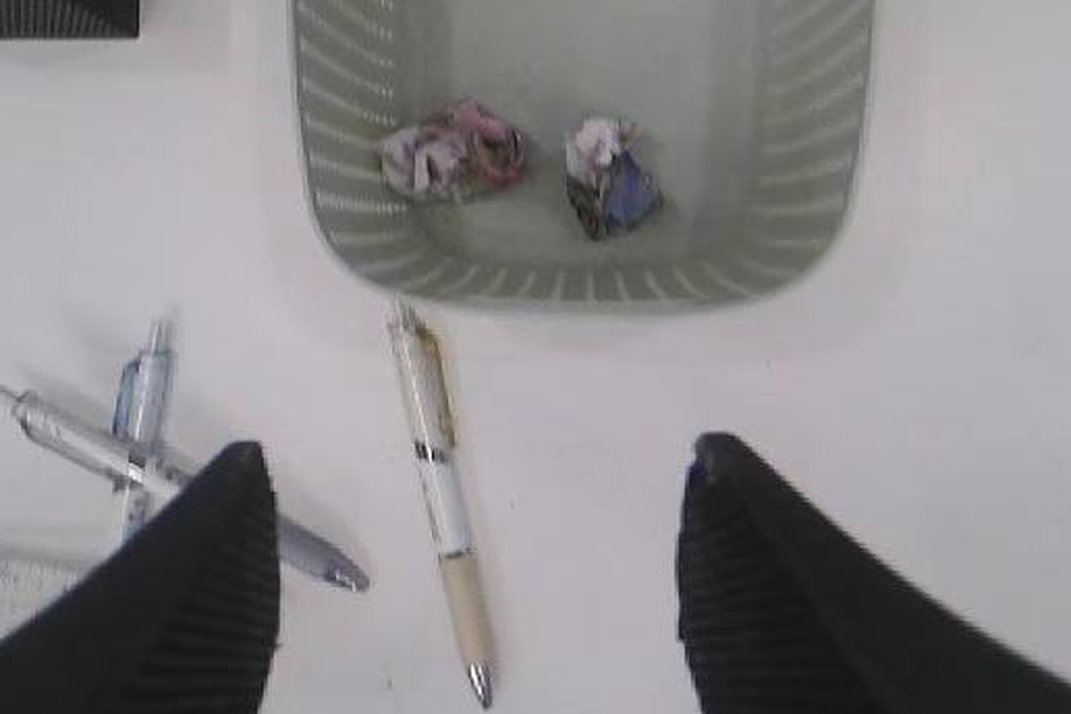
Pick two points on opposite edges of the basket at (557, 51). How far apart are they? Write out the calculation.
Real size ≈ 15.6 cm
Endpoints: (295, 51), (870, 51)
Apparent size = 870 − 295 = 575 px
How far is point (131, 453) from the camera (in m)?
0.36
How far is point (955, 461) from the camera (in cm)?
34.5
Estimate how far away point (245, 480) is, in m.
0.10
